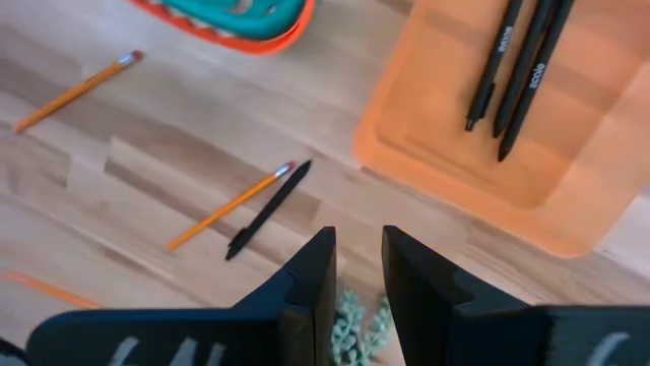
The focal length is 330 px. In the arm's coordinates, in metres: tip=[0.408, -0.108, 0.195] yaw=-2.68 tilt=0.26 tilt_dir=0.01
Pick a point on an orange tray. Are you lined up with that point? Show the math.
Orange tray: pixel (556, 193)
Spot straight below the gripper: (394, 151)
Gap right in the picture ~ 0.142 m
Gap up in the picture ~ -0.034 m
Picture right, in the arm's axes = (cos(yaw), sin(yaw)) = (cos(-2.68), sin(-2.68)) = (-0.895, -0.445)
Picture up, in the arm's axes = (-sin(yaw), cos(yaw)) = (0.445, -0.895)
Move = gap right * picture right + gap up * picture up = 0.142 * (-0.895, -0.445) + (-0.034) * (0.445, -0.895) = (-0.142, -0.033) m
Goal = tip + move = (0.408, -0.108) + (-0.142, -0.033) = (0.266, -0.141) m
Length of the move = sqrt((-0.142)**2 + (-0.033)**2) = 0.146 m
Lined up (within 0.02 m)? 0.146 >= 0.02, so no
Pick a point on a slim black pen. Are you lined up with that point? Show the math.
Slim black pen: pixel (540, 66)
Spot straight below the gripper: (394, 151)
Gap right in the picture ~ 0.109 m
Gap up in the picture ~ 0.071 m
Picture right, in the arm's axes = (cos(yaw), sin(yaw)) = (cos(-2.68), sin(-2.68)) = (-0.895, -0.445)
Picture up, in the arm's axes = (-sin(yaw), cos(yaw)) = (0.445, -0.895)
Move = gap right * picture right + gap up * picture up = 0.109 * (-0.895, -0.445) + 0.071 * (0.445, -0.895) = (-0.066, -0.112) m
Goal = tip + move = (0.408, -0.108) + (-0.066, -0.112) = (0.342, -0.220) m
Length of the move = sqrt((-0.066)**2 + (-0.112)**2) = 0.130 m
Lined up (within 0.02 m)? 0.130 >= 0.02, so no
